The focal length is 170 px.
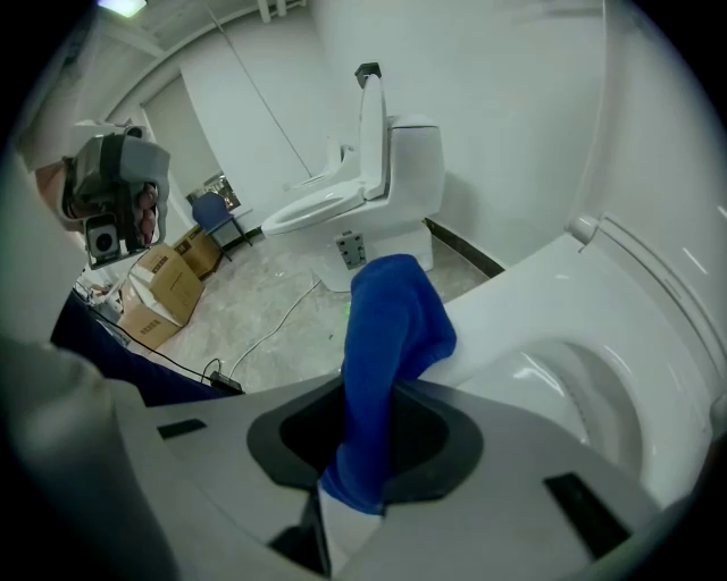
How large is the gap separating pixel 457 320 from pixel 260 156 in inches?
99.09

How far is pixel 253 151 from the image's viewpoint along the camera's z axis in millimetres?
1454

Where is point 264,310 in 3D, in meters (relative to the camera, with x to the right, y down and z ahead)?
(-0.602, 0.108, 0.920)

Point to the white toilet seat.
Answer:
[535,306]

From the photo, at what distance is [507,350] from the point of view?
113mm

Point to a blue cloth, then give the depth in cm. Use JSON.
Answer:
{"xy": [384, 339], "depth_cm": 8.9}

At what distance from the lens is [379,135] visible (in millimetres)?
405

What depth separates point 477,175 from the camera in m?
0.52

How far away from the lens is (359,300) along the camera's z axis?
3.87 inches

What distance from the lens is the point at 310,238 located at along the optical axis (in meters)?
0.58

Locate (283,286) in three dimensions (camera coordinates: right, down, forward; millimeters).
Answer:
(-528, -35, 1029)

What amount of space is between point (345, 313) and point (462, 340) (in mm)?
661

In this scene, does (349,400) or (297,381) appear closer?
(349,400)

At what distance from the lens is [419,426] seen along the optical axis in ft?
0.22

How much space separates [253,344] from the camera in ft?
2.49

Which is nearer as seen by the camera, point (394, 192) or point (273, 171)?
point (394, 192)

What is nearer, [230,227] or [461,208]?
[461,208]

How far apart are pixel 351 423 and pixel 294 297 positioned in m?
0.93

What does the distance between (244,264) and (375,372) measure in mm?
1863
